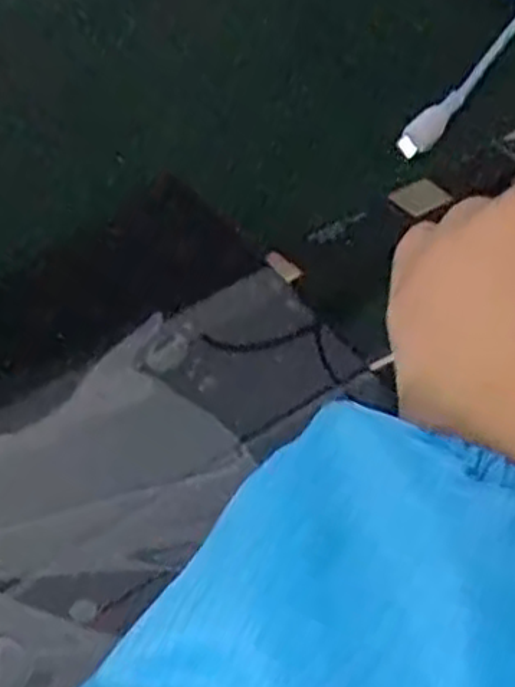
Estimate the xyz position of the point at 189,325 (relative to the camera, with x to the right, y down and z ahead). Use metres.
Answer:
(-0.021, -0.005, 0.283)

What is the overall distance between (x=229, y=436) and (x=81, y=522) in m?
0.048

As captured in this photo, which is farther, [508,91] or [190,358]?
[508,91]

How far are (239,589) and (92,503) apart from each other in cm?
7.7

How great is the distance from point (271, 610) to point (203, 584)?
24 mm

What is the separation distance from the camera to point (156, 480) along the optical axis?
10.18 inches

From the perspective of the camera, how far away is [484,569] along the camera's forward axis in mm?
178

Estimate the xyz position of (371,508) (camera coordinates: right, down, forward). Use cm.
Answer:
(2.4, 3.5, 18.7)

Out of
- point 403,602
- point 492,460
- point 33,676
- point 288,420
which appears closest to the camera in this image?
point 403,602

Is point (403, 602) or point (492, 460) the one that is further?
point (492, 460)

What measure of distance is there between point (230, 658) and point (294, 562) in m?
0.024

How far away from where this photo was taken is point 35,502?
0.856 ft

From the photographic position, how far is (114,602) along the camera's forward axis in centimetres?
24.3

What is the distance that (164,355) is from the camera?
0.911 ft

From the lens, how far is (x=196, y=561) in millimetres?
212

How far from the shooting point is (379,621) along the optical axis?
0.577 ft

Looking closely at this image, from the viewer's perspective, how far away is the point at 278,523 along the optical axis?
199 millimetres

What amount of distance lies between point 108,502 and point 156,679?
7.5 centimetres

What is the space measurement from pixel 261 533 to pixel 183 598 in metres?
0.024

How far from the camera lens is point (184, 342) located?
280 millimetres

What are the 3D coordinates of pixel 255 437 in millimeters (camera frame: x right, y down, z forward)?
(0, 28, 261)

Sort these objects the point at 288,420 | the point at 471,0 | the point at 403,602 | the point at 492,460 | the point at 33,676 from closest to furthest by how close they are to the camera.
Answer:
the point at 403,602 → the point at 492,460 → the point at 33,676 → the point at 288,420 → the point at 471,0
